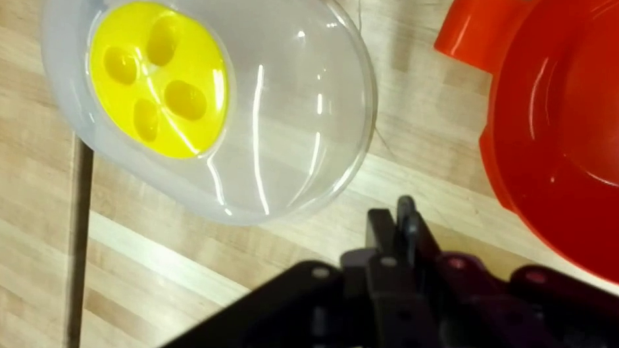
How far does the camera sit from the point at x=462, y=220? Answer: Around 280 millimeters.
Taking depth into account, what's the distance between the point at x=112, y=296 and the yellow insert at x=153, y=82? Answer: Around 229 millimeters.
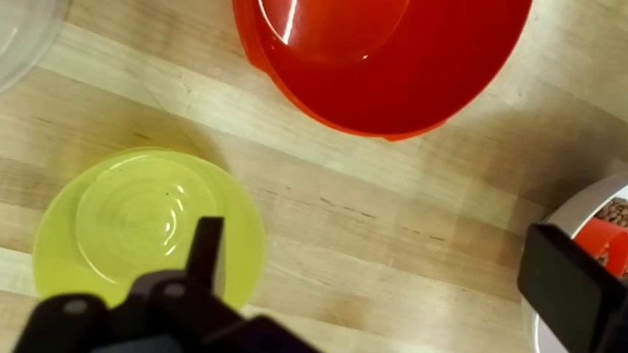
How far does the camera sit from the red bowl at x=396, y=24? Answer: Around 331 millimeters.
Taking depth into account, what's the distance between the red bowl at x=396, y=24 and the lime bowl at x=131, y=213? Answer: Around 190 millimeters.
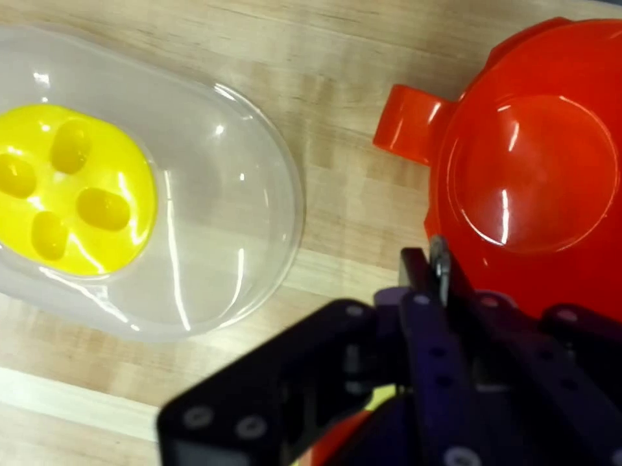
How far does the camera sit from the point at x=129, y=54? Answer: Around 289 millimeters.
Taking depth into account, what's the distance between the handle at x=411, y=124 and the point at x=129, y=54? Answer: Around 181 millimeters.
